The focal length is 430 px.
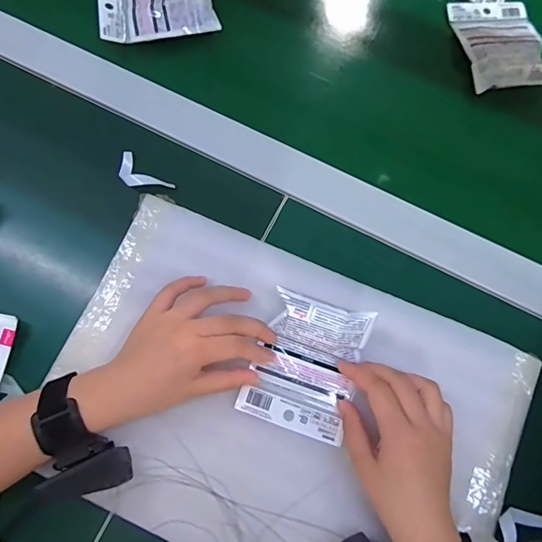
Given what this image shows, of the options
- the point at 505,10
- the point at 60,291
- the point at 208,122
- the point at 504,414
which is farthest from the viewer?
the point at 505,10

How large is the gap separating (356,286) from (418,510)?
0.196m

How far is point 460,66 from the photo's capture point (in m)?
0.516

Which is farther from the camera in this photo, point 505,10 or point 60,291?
point 505,10

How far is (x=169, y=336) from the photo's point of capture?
0.359m

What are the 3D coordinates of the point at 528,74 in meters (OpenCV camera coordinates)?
(0.290, -0.221, 0.489)

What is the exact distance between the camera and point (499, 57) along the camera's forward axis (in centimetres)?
48.6

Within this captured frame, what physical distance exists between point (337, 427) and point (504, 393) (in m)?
0.156

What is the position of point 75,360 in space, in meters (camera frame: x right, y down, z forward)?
(-0.179, 0.082, 0.399)

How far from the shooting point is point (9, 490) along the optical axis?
35.9cm

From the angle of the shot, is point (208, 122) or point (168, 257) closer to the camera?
point (168, 257)

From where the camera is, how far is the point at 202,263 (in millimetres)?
428

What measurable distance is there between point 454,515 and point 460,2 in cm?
56.6

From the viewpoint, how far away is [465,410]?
39.8 centimetres

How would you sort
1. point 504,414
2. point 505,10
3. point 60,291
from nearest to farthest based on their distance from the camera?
point 504,414 → point 60,291 → point 505,10

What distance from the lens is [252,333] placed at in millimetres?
386

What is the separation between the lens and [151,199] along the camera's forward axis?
440mm

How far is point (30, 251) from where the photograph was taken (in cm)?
44.0

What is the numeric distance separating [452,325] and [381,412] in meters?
0.129

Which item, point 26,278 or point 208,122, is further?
point 208,122

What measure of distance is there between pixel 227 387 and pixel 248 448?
2.61 inches

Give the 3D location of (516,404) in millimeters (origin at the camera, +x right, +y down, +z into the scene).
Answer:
(221, 120, 391)

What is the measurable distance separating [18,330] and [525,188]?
0.582 m
